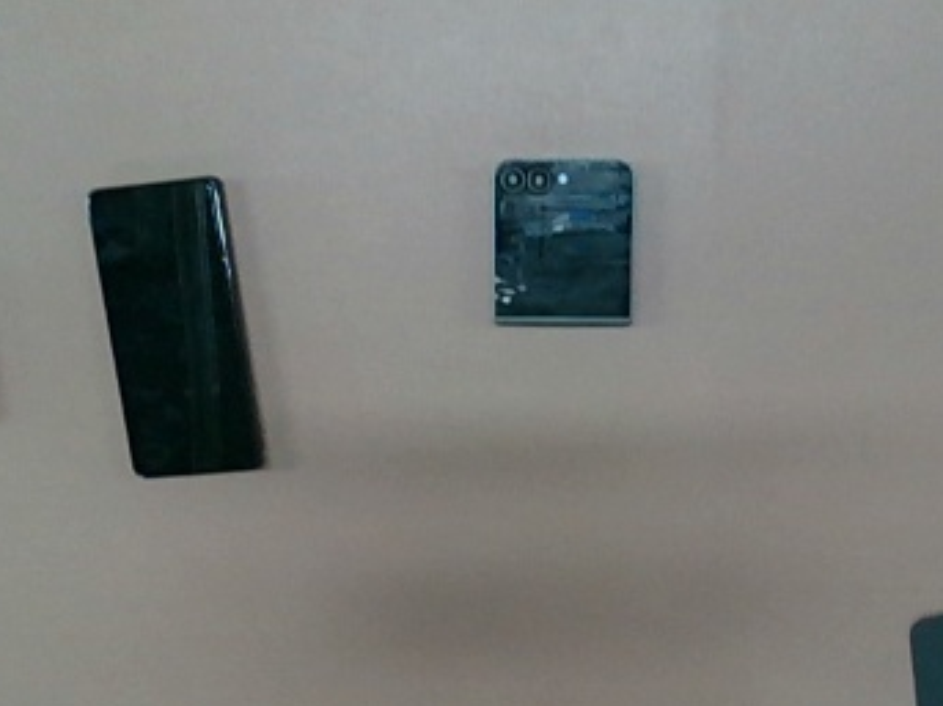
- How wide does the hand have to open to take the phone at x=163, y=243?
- About 7.3 cm across.
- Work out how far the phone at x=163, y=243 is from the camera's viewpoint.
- About 55.4 cm from the camera.
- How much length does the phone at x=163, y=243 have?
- Roughly 15.5 cm.
